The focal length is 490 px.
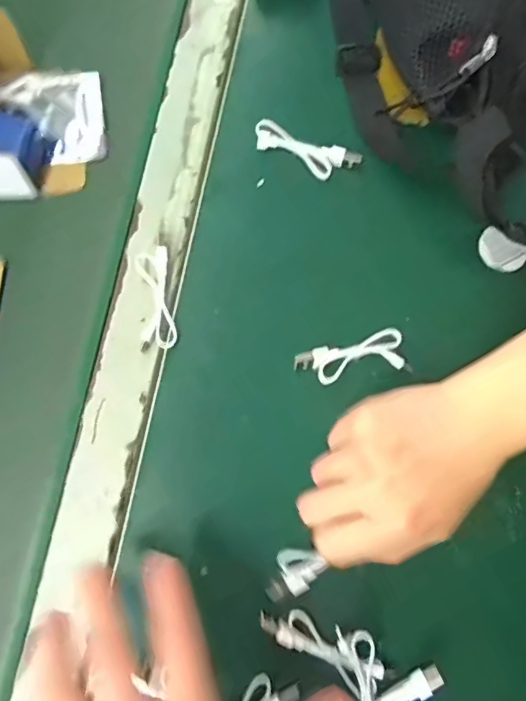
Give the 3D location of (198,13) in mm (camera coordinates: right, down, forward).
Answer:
(-48, -252, 363)

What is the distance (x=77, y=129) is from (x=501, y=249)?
312 mm

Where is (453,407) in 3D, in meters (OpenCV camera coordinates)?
(0.110, 0.033, 0.281)

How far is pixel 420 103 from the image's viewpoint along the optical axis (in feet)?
1.089

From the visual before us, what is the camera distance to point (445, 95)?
32.3 cm

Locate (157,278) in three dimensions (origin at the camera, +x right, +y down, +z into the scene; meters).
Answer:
(-0.070, -0.048, 0.323)

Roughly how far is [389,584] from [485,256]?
0.229 meters

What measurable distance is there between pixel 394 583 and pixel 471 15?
37.9 cm

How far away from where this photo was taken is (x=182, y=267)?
0.334 metres

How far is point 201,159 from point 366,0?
0.568ft

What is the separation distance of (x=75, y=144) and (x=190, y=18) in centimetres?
12.9

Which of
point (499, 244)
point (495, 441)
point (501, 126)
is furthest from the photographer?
point (499, 244)

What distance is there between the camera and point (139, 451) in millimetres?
312

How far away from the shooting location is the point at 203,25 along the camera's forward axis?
362 mm

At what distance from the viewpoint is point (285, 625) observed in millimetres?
288

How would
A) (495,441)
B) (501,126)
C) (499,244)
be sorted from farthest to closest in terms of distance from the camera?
(499,244) > (501,126) > (495,441)

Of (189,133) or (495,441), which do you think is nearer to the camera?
(495,441)

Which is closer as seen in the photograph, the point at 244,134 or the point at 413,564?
the point at 413,564

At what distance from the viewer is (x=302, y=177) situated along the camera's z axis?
34.7cm

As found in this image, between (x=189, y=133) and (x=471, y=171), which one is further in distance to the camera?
(x=189, y=133)

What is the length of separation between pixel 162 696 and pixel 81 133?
34.6 centimetres

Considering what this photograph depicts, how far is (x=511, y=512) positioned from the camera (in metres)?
0.311

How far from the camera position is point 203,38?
1.181 feet
